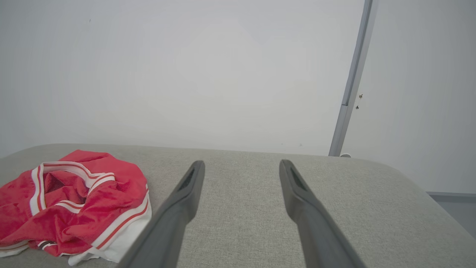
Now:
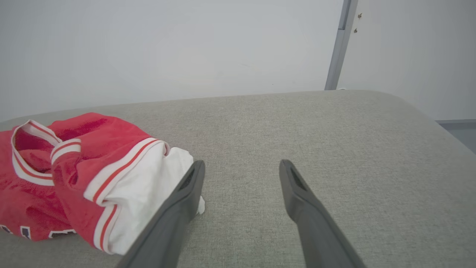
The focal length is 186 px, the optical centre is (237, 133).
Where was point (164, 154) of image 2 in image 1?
hidden
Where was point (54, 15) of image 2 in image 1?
[111, 70]
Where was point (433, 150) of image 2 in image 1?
[422, 225]
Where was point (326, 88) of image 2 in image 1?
[330, 154]
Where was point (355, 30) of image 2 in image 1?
[357, 107]
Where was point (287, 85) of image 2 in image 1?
[295, 147]
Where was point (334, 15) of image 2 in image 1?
[337, 95]
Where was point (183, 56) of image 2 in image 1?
[207, 113]
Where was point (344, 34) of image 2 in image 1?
[347, 109]
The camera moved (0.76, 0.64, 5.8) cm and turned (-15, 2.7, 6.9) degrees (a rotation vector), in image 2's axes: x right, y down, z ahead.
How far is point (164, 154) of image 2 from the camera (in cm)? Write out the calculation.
Match in image 1: hidden, so can't triangulate
Depth ≈ 20.1 cm
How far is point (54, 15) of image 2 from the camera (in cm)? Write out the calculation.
Match in image 1: (111, 70)
Lens distortion: too large to triangulate
Depth ≈ 44.4 cm
